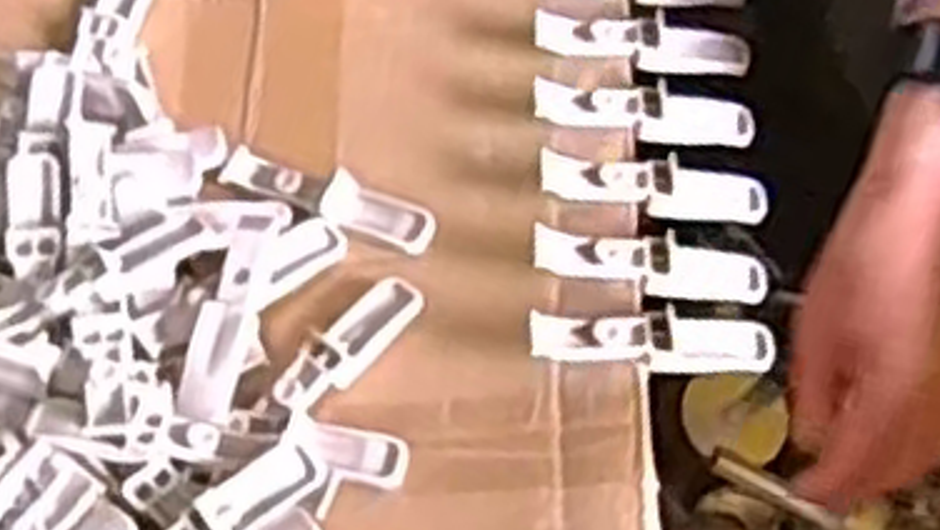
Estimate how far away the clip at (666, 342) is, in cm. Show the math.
Edges: (529, 342), (776, 342)
Real size ≈ 10.2 cm
Size in the image = 776 - 529 = 247 px
Focal length ≈ 1570 px
Distance = focal length × real size / size in the image = 1570 × 10.2 / 247 = 64.8 cm
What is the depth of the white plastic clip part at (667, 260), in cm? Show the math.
Edges: (532, 254), (772, 279)
Real size ≈ 10.3 cm
Size in the image = √((772 - 532)² + (279 - 254)²) = 241 px
Distance = focal length × real size / size in the image = 1570 × 10.3 / 241 = 67.1 cm
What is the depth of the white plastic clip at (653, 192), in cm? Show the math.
Edges: (539, 181), (768, 198)
Real size ≈ 10.2 cm
Size in the image = √((768 - 539)² + (198 - 181)²) = 230 px
Distance = focal length × real size / size in the image = 1570 × 10.2 / 230 = 69.6 cm
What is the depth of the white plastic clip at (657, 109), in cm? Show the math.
Edges: (533, 95), (754, 130)
Real size ≈ 10.3 cm
Size in the image = √((754 - 533)² + (130 - 95)²) = 224 px
Distance = focal length × real size / size in the image = 1570 × 10.3 / 224 = 72.2 cm
